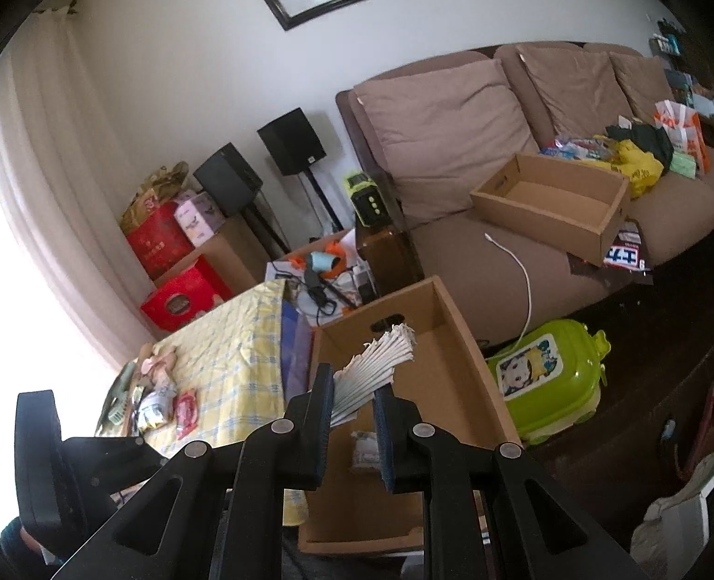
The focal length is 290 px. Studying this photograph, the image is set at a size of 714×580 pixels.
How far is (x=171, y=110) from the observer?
0.834 meters

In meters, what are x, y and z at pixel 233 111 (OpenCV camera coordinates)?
(-0.500, -0.738, 0.922)

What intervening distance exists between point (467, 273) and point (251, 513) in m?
0.603

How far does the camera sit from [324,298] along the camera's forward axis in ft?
2.489

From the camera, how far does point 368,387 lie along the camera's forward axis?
116mm

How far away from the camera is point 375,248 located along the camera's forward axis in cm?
51.1

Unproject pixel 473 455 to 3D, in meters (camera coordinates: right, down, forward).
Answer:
(0.035, 0.049, 0.070)

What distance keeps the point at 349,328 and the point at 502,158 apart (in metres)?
0.683

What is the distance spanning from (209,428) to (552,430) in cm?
59.5

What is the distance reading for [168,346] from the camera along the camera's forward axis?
54.9 centimetres

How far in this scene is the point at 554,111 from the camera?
0.699m

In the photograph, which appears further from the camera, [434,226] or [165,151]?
[165,151]

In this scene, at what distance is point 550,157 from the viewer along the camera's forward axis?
22.17 inches

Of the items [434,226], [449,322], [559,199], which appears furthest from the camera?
[434,226]

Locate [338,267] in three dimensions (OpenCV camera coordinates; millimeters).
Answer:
(-55, -65, 828)

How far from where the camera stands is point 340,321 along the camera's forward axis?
1.681 feet

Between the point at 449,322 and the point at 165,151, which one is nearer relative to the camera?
the point at 449,322

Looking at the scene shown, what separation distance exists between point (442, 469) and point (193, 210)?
1.015 m

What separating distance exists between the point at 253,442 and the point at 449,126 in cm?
90.9

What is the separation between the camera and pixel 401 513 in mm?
286

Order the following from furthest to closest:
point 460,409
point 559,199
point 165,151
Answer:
point 165,151 → point 559,199 → point 460,409

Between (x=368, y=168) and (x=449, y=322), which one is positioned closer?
(x=449, y=322)

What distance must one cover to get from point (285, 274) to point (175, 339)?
41.7 cm
